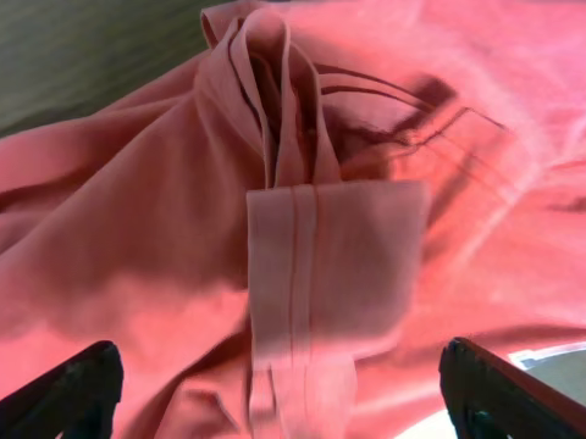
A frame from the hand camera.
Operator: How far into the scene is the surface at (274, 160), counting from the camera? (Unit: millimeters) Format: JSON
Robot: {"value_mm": 141}
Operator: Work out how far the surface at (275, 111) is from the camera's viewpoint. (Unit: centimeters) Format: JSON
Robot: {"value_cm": 14.4}
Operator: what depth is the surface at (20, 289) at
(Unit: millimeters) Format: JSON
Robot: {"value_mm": 143}
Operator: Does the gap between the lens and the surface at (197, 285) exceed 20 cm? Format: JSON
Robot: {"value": false}
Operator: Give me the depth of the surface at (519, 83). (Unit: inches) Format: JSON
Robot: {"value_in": 6.8}
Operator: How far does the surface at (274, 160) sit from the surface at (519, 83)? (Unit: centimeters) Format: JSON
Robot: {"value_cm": 11.5}
